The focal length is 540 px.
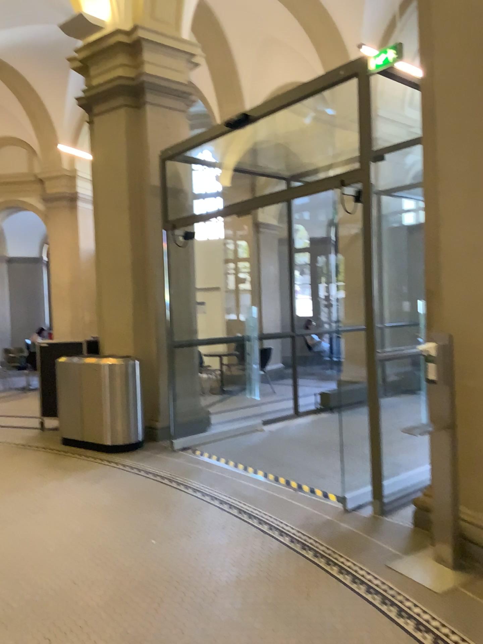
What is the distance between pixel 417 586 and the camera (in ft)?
9.48

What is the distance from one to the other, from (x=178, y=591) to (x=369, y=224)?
264cm

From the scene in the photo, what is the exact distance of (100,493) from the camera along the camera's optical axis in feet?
14.9

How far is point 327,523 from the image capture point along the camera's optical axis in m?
3.82

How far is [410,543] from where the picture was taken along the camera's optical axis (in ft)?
11.2

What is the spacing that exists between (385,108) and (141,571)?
11.4 feet

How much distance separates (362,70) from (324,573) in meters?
3.34

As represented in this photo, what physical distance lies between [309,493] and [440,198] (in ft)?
8.39

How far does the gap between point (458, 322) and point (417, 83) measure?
1705 millimetres

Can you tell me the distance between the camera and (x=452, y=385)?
3059 millimetres

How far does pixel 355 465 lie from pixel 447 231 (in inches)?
101

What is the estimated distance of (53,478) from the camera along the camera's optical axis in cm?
490

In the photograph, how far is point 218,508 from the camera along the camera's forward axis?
418 centimetres

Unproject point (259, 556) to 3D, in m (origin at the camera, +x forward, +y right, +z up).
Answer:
(3.34, 0.12, -1.50)

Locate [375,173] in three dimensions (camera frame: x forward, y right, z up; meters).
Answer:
(3.80, 0.95, 1.00)

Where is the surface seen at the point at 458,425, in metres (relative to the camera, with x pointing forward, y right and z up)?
(3.03, 1.23, -0.62)

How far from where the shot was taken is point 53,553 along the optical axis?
11.4ft

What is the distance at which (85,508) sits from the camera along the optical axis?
4207mm
